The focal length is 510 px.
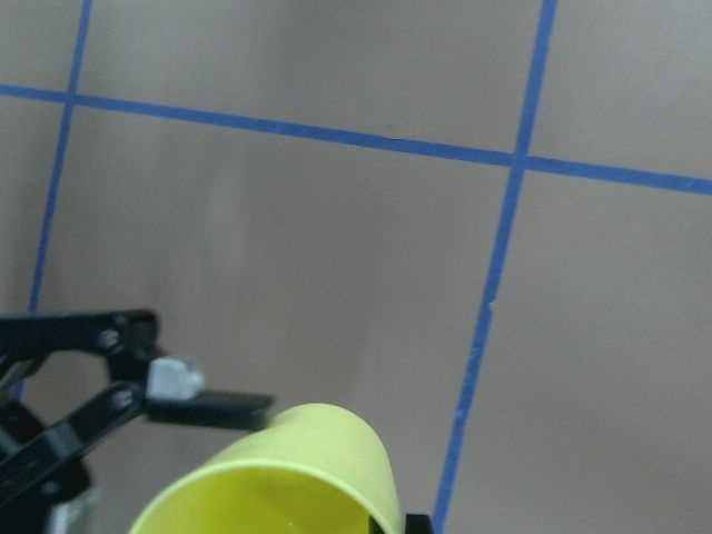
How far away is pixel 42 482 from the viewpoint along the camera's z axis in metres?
0.240

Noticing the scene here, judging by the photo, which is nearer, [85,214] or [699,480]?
[699,480]

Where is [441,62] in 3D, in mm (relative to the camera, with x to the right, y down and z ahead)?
(64, -152, 384)

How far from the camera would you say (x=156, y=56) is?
1.456 feet

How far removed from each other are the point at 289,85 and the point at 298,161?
63 mm

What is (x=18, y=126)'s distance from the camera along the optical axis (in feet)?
1.569

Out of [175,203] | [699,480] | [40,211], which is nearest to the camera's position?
[699,480]

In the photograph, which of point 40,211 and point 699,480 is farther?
point 40,211

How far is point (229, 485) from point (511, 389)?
23.8 centimetres

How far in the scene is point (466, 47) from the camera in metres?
0.380

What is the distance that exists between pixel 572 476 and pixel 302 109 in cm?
33.7

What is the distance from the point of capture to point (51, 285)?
1.530 feet

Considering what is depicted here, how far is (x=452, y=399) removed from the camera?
0.376 metres

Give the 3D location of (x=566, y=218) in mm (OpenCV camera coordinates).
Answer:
(148, -33, 360)

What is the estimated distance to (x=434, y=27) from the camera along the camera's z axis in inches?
15.21

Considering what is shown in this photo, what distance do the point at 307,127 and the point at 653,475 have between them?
353 millimetres

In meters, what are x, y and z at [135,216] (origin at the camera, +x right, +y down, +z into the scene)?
(-0.192, -0.042, 0.446)

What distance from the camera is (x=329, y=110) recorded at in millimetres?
404

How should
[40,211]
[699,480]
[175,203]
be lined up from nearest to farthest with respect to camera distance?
[699,480]
[175,203]
[40,211]

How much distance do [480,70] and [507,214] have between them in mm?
108

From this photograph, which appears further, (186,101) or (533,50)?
(186,101)

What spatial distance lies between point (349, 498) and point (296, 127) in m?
0.294

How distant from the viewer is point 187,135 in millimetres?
435
